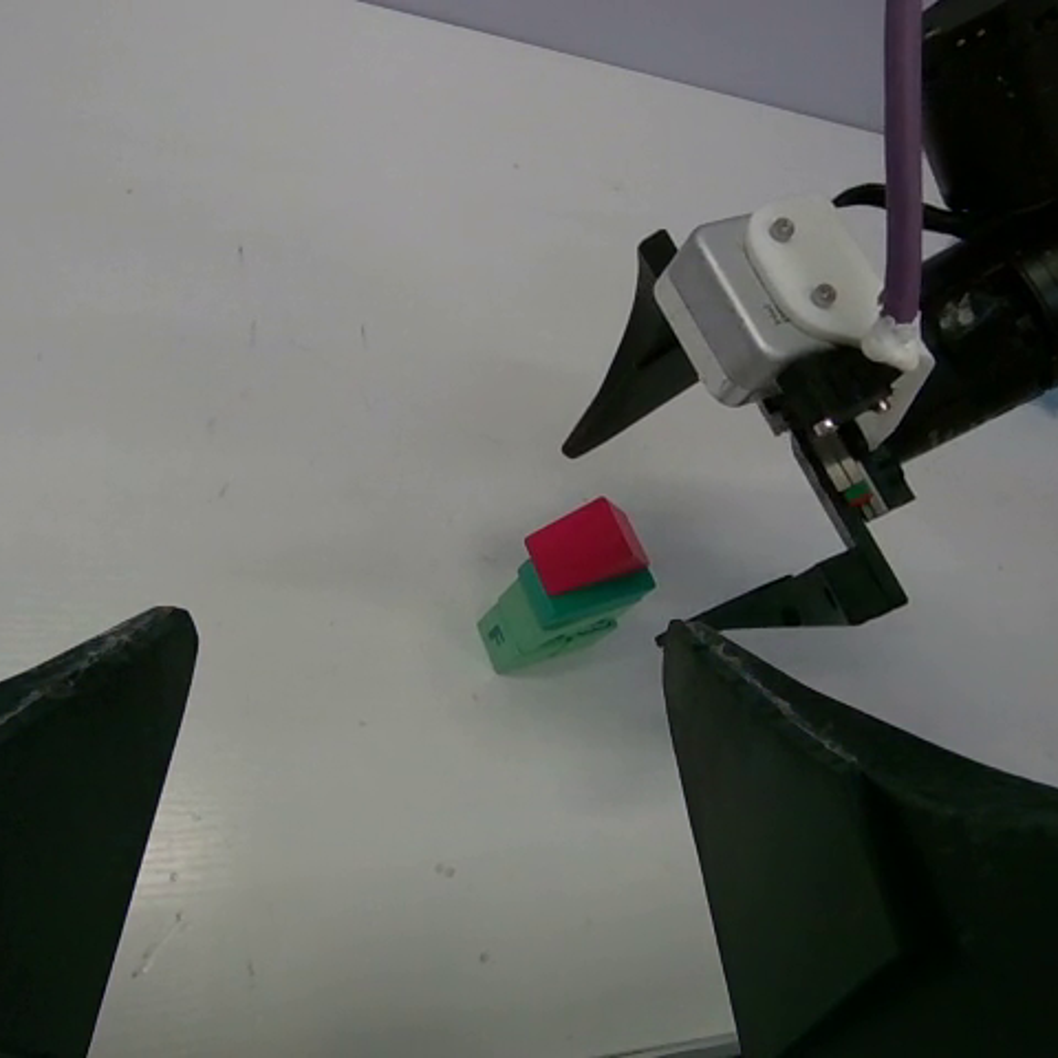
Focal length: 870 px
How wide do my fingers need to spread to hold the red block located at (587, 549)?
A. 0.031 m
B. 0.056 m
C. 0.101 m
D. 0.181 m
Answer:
A.
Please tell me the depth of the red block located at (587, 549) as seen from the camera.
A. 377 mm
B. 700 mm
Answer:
A.
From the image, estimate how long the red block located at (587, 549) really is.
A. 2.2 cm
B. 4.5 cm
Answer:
B.
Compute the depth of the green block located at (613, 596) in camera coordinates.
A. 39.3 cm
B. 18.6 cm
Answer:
A.
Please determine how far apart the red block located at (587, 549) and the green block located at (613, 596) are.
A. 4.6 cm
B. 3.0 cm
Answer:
B.
